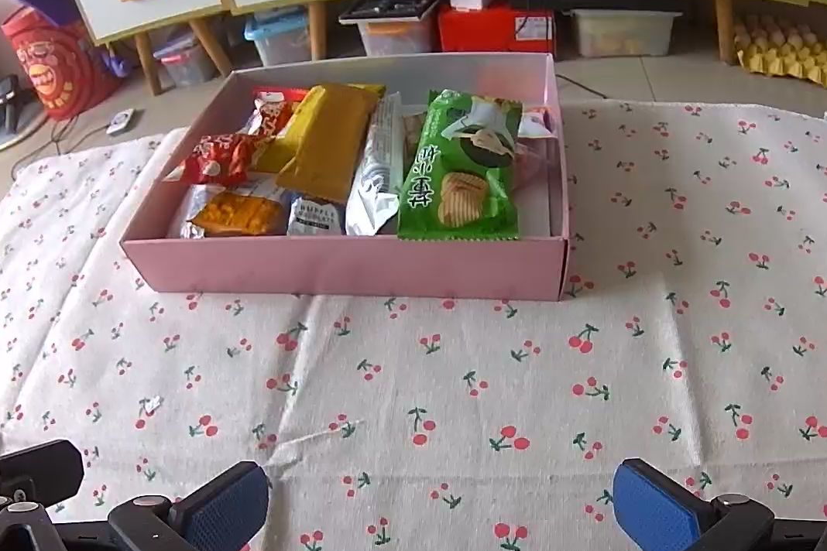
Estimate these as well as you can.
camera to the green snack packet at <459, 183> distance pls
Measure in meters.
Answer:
0.27 meters
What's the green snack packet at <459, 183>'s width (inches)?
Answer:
2 inches
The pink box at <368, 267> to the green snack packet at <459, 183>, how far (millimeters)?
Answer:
65 millimeters
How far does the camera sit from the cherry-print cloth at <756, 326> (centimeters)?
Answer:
28 centimeters
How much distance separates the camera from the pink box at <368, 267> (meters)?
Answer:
0.30 meters
